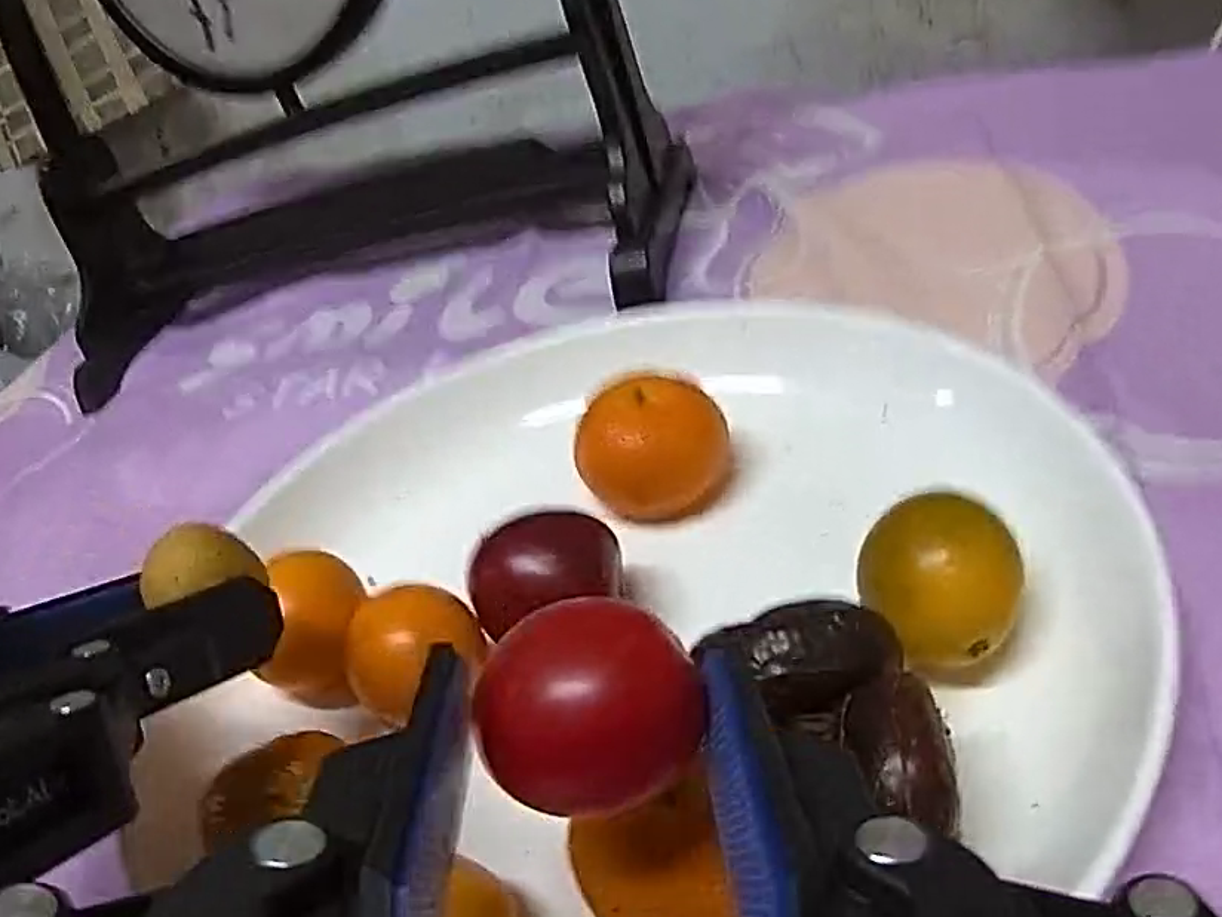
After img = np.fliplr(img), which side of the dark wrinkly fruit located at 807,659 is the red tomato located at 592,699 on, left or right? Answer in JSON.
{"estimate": "right"}

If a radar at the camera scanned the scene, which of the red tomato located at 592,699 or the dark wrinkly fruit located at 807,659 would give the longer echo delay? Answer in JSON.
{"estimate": "the dark wrinkly fruit"}

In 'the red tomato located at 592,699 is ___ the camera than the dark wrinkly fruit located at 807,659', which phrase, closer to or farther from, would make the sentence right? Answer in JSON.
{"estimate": "closer to"}

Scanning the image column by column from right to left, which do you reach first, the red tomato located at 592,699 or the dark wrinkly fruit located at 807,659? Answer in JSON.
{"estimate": "the dark wrinkly fruit"}

